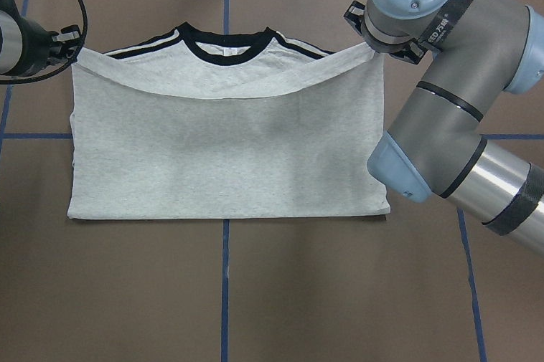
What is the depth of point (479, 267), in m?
0.821
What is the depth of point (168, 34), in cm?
97.6
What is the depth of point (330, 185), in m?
0.861
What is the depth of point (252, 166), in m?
0.875
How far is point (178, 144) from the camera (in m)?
0.884
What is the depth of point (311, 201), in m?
0.846
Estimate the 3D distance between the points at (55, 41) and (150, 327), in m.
0.439
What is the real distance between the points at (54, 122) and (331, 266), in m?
0.547
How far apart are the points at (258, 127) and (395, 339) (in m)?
0.415
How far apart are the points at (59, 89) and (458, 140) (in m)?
0.713
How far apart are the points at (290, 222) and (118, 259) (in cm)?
29.1
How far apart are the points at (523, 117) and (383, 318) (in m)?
0.467
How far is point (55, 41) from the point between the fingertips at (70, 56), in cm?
11.6
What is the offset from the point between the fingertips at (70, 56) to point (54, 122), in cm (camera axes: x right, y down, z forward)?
-7.2, 8.4, 12.7
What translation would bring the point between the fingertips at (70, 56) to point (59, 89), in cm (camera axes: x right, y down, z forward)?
-7.3, 1.7, 15.9
